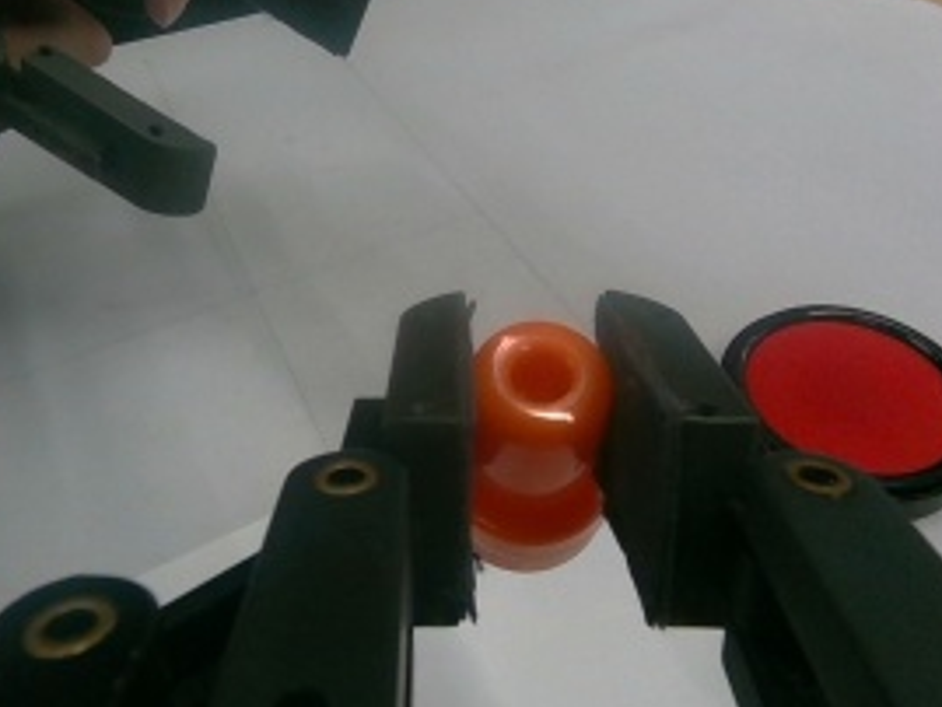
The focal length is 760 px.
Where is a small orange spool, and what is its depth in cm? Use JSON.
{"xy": [544, 383], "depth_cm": 9.5}
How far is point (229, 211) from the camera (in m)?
0.313
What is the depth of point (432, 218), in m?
0.301
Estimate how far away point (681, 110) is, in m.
0.347
